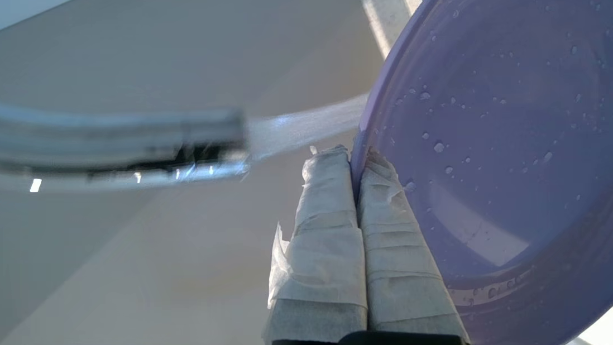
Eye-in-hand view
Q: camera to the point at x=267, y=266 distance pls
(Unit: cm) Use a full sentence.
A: The z-distance from the camera to the point at x=267, y=266 is 48.7 cm.
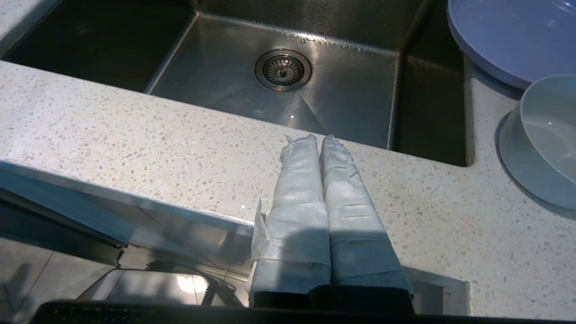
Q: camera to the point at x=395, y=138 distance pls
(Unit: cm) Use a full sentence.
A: The z-distance from the camera to the point at x=395, y=138 is 53.9 cm.
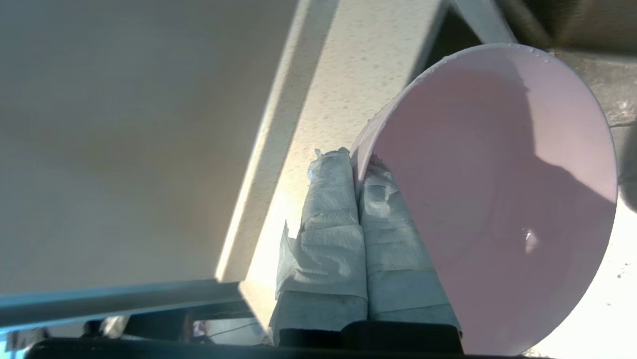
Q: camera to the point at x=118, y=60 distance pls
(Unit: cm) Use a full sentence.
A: The z-distance from the camera to the point at x=118, y=60 is 34.1 cm.
